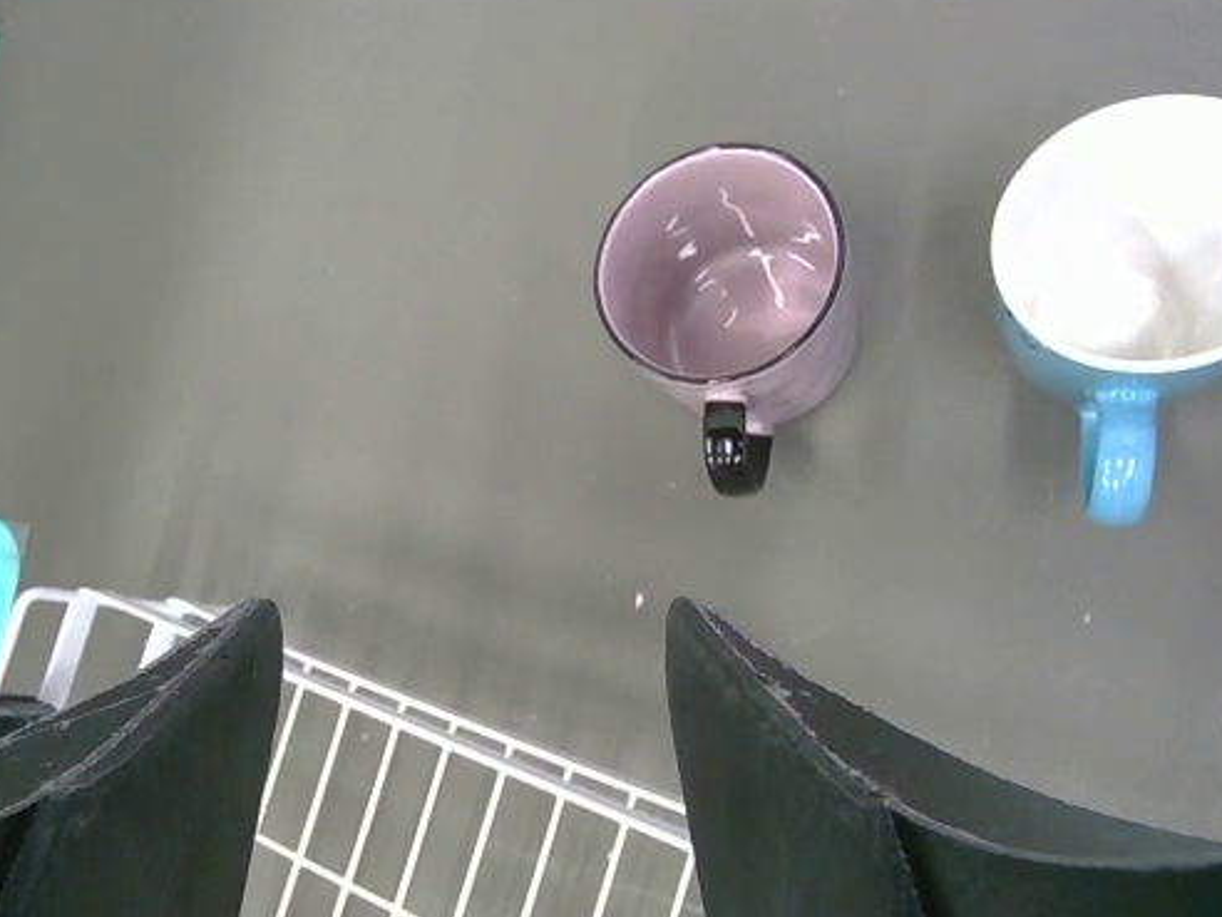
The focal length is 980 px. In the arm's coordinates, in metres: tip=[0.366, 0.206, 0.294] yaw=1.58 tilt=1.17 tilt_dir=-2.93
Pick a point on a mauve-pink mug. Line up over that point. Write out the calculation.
Mauve-pink mug: pixel (721, 262)
Where the gripper would land: (765, 695)
Gap right in the image: about -0.004 m
Gap up in the image: about 0.184 m
Image right, in the arm's axes = (cos(yaw), sin(yaw)) = (cos(1.58), sin(1.58)) = (-0.009, 1.000)
Image up, in the arm's axes = (-sin(yaw), cos(yaw)) = (-1.000, -0.009)
Move = gap right * image right + gap up * image up = -0.004 * (-0.009, 1.000) + 0.184 * (-1.000, -0.009) = (-0.184, -0.006) m
Target = tip + move = (0.366, 0.206) + (-0.184, -0.006) = (0.182, 0.200) m
Length of the move = sqrt((-0.184)^2 + (-0.006)^2) = 0.184 m
Lined up to begin with (within 0.02 m)? 0.184 >= 0.02, so no
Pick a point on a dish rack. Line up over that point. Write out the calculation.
Dish rack: pixel (473, 903)
Where the gripper would land: (765, 695)
Gap right in the image: about -0.132 m
Gap up in the image: about -0.088 m
Image right, in the arm's axes = (cos(yaw), sin(yaw)) = (cos(1.58), sin(1.58)) = (-0.009, 1.000)
Image up, in the arm's axes = (-sin(yaw), cos(yaw)) = (-1.000, -0.009)
Move = gap right * image right + gap up * image up = -0.132 * (-0.009, 1.000) + (-0.088) * (-1.000, -0.009) = (0.089, -0.131) m
Target = tip + move = (0.366, 0.206) + (0.089, -0.131) = (0.455, 0.075) m
Length of the move = sqrt(0.089^2 + (-0.131)^2) = 0.158 m
Lined up to begin with (within 0.02 m)? 0.158 >= 0.02, so no
